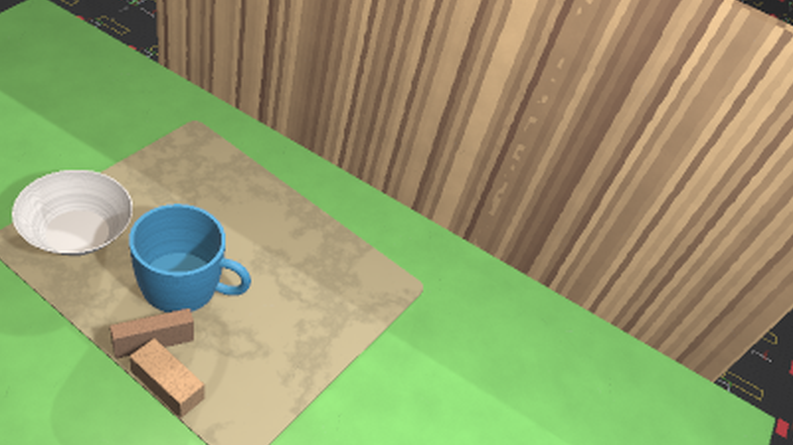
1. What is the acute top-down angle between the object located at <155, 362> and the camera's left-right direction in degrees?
about 38 degrees
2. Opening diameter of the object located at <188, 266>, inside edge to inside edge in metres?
about 0.084 m
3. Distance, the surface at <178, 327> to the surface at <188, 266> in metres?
about 0.097 m
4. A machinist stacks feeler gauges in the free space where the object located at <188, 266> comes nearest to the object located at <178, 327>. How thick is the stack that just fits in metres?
about 0.013 m
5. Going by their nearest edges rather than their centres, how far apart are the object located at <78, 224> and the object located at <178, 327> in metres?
about 0.091 m
